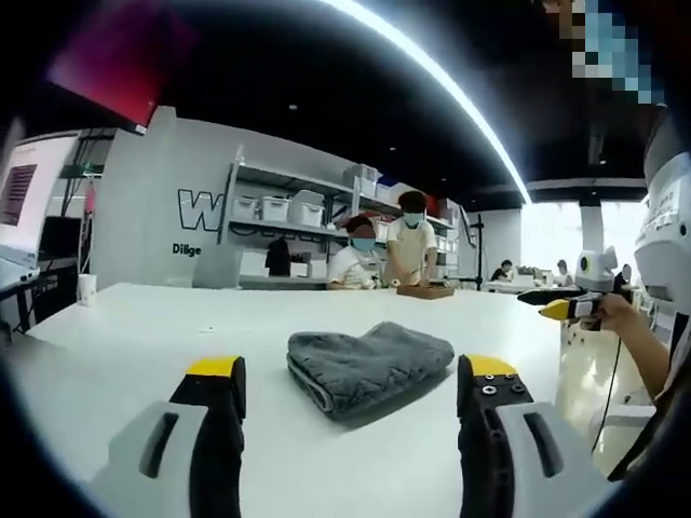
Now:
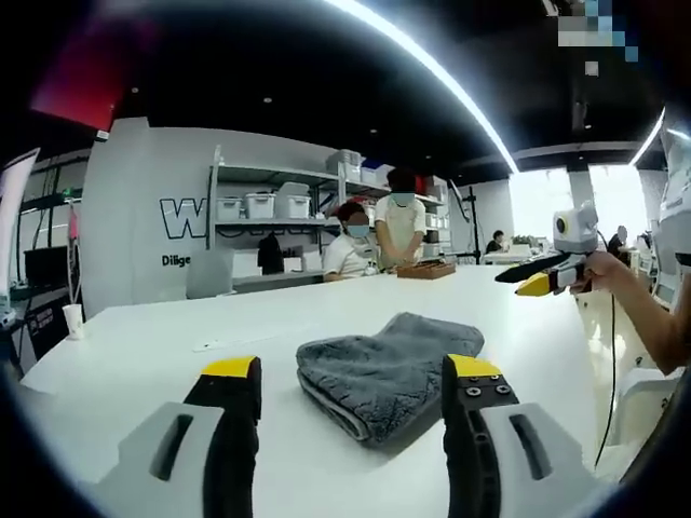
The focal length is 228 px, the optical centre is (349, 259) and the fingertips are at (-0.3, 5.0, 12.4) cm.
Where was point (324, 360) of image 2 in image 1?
[310, 348]
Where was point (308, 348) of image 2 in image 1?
[299, 336]
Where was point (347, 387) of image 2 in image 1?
[323, 368]
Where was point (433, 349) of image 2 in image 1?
[405, 352]
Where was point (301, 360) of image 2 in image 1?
[291, 346]
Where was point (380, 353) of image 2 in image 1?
[358, 349]
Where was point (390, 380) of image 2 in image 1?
[359, 369]
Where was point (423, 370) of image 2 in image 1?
[388, 366]
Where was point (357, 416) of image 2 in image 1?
[327, 390]
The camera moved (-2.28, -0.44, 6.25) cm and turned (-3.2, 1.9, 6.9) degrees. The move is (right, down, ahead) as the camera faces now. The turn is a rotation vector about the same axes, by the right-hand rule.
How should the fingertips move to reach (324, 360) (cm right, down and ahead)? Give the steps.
Same point in image 1: (310, 348)
Lens distortion: small
With the camera's turn undone = (310, 348) rotated by (3.2, -1.9, -6.9) degrees = (313, 338)
Disparity in y = 338 - 360 = -22 px
Pixels from centre = 338 - 259 = 79 px
Depth = (focal length * move down - pixels from centre * move ahead) / disparity = (228 * (-0.44) - 79 * 6.25) / (-22) = (-100.32 - 493.75) / (-22) = -594.07 / (-22) = 27.0 cm
Right of the camera ~ -3.2 cm
Down from the camera ~ 13.0 cm
From the fingertips = (right, down, depth) - fingertips = (-3.2, 13.0, 27.0) - (-0.3, 5.0, 12.4) = (-2.9, 8.0, 14.6) cm
If I closed now, would that point be between the fingertips? no
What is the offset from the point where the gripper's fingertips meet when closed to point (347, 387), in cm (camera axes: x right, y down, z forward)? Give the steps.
Same point in image 1: (323, 368)
Lens distortion: too large to triangulate
Depth by eye ~ 19.9 cm
Right of the camera ~ -0.2 cm
Down from the camera ~ 12.7 cm
From the fingertips = (right, down, depth) - fingertips = (-0.2, 12.7, 19.9) - (-0.3, 5.0, 12.4) = (0.1, 7.7, 7.5) cm
If I closed now, would that point be between the fingertips? no
